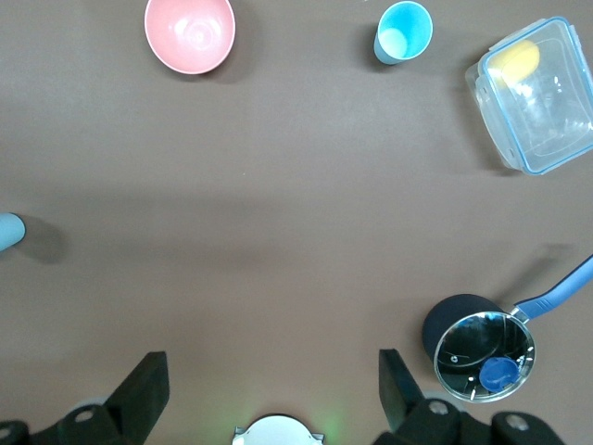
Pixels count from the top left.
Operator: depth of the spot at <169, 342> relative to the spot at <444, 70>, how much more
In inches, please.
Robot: My estimate is 4.5 inches.
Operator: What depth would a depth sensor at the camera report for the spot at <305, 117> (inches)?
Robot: That's 23.7 inches.
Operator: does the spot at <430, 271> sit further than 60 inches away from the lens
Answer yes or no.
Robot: no
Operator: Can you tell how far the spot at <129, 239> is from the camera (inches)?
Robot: I'd say 25.7 inches.
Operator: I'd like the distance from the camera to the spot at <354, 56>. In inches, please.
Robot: Somewhere near 22.8 inches.
